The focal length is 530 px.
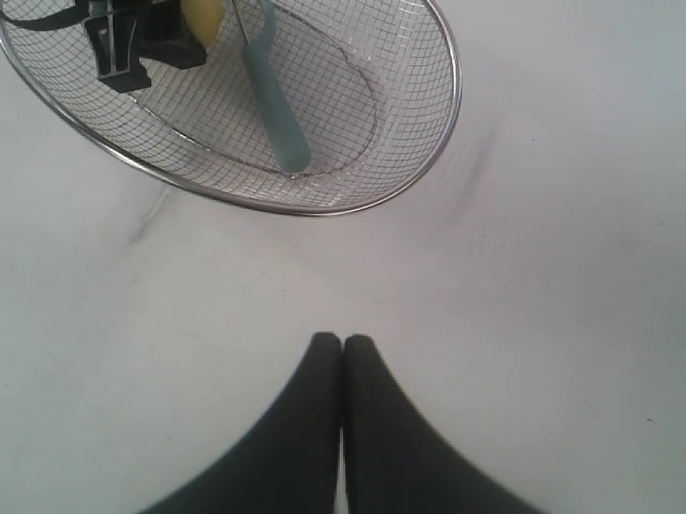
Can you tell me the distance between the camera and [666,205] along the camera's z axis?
0.414m

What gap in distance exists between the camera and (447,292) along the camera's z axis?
0.382 metres

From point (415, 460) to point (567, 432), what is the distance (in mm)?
350

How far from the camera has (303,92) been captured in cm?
40.6

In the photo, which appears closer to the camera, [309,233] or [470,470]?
[470,470]

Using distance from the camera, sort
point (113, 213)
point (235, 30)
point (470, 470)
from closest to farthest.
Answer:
point (470, 470) → point (113, 213) → point (235, 30)

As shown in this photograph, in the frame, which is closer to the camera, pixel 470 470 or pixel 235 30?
pixel 470 470

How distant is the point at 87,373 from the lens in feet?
1.132

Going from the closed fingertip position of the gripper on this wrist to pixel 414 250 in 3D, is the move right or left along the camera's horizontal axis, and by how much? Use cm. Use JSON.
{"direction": "right", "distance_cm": 5.2}

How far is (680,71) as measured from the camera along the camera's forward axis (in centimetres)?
44.3

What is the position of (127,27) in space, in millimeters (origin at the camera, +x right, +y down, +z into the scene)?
(-108, -104, 267)

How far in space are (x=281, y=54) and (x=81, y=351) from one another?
0.843 feet

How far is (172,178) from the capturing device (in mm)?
317

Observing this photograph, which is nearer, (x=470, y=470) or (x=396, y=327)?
(x=470, y=470)

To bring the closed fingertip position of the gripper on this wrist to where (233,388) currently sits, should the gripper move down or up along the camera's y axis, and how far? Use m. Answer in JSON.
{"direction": "down", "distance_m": 0.068}

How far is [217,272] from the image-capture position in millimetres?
369

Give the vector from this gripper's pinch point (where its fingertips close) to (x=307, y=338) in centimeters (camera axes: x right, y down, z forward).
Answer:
(-2.6, 3.8, 24.5)

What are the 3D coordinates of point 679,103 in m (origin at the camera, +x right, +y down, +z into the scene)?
(0.276, -0.108, 0.436)

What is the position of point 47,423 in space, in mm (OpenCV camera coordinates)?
(-185, 118, 336)

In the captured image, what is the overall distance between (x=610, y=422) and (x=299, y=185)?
0.902 feet

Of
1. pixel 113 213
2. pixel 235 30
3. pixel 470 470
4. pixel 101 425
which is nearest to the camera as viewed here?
pixel 470 470

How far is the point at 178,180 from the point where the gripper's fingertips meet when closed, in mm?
231

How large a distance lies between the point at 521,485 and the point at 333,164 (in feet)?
0.841

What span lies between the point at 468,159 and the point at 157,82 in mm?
241

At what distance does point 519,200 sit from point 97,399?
327mm

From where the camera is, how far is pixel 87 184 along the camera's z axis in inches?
14.70

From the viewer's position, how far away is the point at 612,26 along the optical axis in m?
0.447
